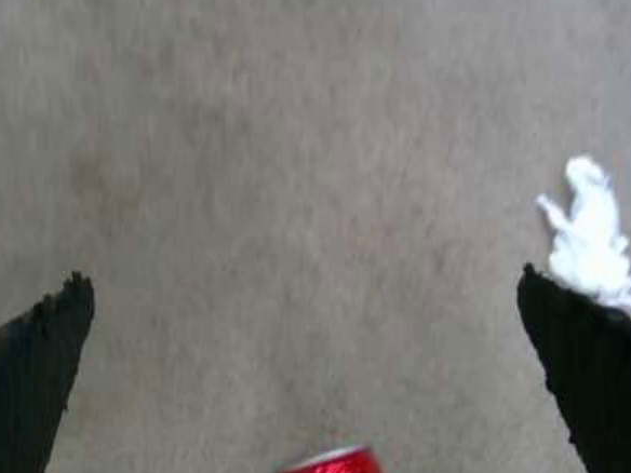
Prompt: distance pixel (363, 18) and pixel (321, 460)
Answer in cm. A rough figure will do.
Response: ~27cm

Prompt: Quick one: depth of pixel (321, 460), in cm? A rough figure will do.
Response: 25cm or so.

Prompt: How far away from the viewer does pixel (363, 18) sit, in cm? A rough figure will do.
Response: The depth is 42cm.

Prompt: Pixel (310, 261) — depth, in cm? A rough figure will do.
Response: Roughly 33cm from the viewpoint.

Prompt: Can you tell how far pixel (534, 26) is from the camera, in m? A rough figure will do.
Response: Looks like 0.55m.

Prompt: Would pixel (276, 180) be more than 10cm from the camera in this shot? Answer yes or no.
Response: yes

